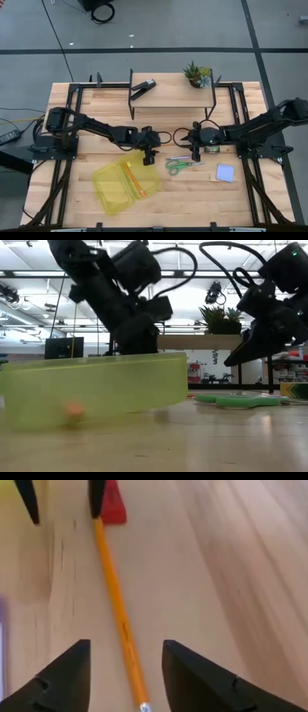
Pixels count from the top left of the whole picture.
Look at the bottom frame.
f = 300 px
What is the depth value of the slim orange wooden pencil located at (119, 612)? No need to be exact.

Looks like 18 cm.

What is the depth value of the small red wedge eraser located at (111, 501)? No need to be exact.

Looks like 23 cm.

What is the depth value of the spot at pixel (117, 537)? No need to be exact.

Looks like 22 cm.

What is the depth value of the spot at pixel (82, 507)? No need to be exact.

Looks like 23 cm.

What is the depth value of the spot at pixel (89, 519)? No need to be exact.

Looks like 23 cm.

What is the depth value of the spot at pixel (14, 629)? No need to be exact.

Looks like 16 cm.

